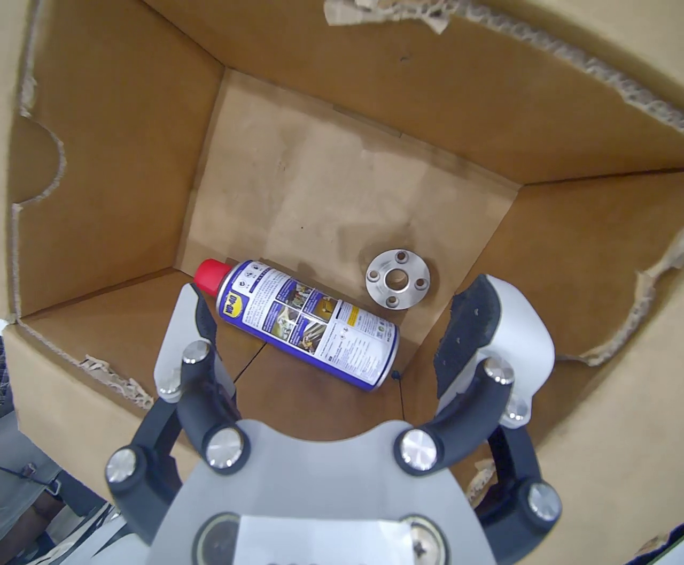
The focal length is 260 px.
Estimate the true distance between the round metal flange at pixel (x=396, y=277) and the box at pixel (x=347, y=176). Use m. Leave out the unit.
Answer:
0.105
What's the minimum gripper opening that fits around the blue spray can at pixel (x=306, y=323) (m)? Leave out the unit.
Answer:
0.059
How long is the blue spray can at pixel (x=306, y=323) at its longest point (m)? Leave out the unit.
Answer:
0.192
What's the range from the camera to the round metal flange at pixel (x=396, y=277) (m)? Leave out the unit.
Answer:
0.242
